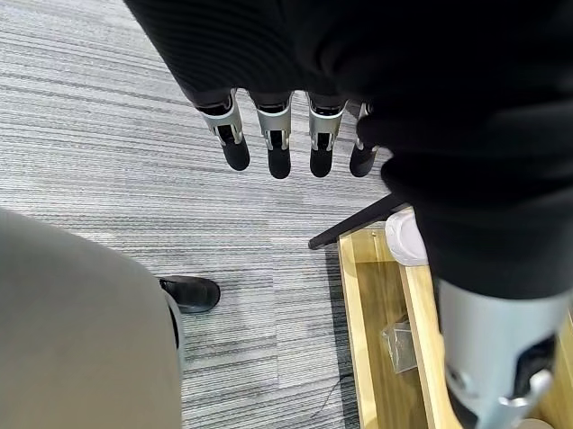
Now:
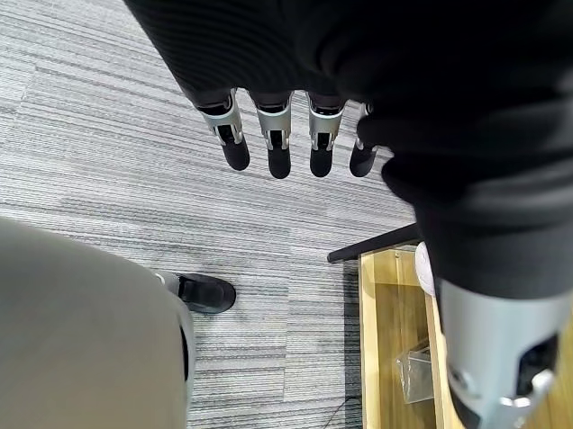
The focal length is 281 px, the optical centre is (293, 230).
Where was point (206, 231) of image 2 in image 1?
[183, 232]
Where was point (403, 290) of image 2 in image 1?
[383, 267]
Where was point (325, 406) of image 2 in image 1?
[321, 387]
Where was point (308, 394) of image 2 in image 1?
[303, 378]
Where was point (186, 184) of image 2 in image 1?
[156, 187]
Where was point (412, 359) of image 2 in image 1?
[397, 330]
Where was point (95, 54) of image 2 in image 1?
[44, 63]
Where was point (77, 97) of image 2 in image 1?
[30, 109]
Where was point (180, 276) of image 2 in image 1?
[160, 279]
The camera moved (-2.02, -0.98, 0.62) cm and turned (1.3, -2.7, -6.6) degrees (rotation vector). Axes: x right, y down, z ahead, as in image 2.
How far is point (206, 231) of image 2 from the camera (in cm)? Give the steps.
In image 1: (183, 232)
Lens distortion: small
Without the rotation = (183, 232) rotated by (-1.3, 2.7, 6.6) degrees = (198, 227)
Parallax in x = 198 - 206 = -8 px, too small to triangulate
Depth by eye ≈ 59.5 cm
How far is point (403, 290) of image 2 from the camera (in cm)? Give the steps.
In image 1: (383, 267)
Lens distortion: small
Without the rotation = (383, 267) rotated by (-1.3, 2.7, 6.6) degrees = (393, 285)
Parallax in x = 393 - 403 = -10 px
Pixels from centre = 393 - 293 = 100 px
Depth = (focal length * move right - pixels from centre * move ahead) / parallax = (281 * (-2.02) - 100 * 0.62) / (-10) = (-567.62 - 62) / (-10) = -629.62 / (-10) = 63.0 cm
